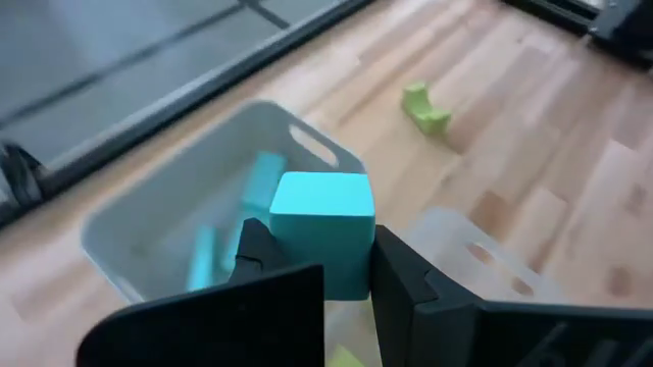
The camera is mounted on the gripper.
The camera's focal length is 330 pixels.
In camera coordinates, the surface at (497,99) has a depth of 45.8 cm.
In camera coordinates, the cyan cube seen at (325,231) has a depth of 9.1 cm.
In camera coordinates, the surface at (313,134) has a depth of 30.1 cm.
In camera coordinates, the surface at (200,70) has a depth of 169.2 cm.
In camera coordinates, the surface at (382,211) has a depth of 35.2 cm.
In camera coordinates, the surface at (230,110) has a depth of 40.9 cm.
